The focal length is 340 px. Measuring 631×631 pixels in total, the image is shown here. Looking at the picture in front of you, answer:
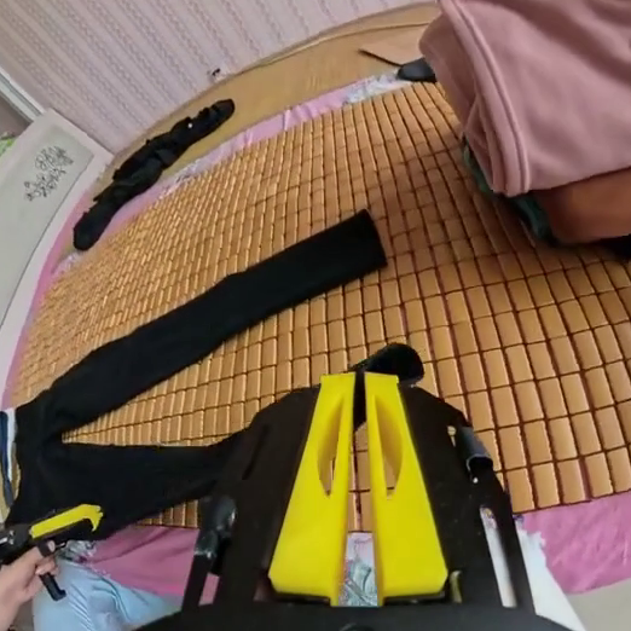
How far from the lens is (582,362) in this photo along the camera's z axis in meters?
0.250

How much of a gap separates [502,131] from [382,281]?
218mm

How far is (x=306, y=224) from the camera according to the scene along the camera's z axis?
0.525 m

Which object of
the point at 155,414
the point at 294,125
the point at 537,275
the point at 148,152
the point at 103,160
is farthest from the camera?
the point at 103,160

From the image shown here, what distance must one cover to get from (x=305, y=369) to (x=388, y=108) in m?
0.564

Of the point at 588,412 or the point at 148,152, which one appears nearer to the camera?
the point at 588,412

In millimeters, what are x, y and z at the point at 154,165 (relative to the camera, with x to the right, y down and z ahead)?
(-539, -509, 1028)

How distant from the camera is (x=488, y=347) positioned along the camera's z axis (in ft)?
0.983

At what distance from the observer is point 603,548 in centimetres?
16.6

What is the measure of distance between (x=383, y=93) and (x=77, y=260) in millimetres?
1120

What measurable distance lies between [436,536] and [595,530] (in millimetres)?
269

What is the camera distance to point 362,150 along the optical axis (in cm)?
57.4

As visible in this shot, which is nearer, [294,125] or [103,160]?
[294,125]

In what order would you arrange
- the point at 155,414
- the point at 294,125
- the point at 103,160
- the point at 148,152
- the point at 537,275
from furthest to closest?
1. the point at 103,160
2. the point at 148,152
3. the point at 294,125
4. the point at 155,414
5. the point at 537,275

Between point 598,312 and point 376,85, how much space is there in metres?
0.722

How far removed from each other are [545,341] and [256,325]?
35.3 cm

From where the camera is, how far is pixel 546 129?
0.209 meters

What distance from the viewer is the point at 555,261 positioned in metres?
0.310

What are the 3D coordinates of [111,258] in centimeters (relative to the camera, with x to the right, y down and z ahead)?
(-58.2, -18.0, 88.8)

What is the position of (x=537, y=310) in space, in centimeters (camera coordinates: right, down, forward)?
(22.4, -1.3, 29.9)

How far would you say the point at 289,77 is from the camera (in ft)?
3.299

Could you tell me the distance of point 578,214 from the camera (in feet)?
0.750
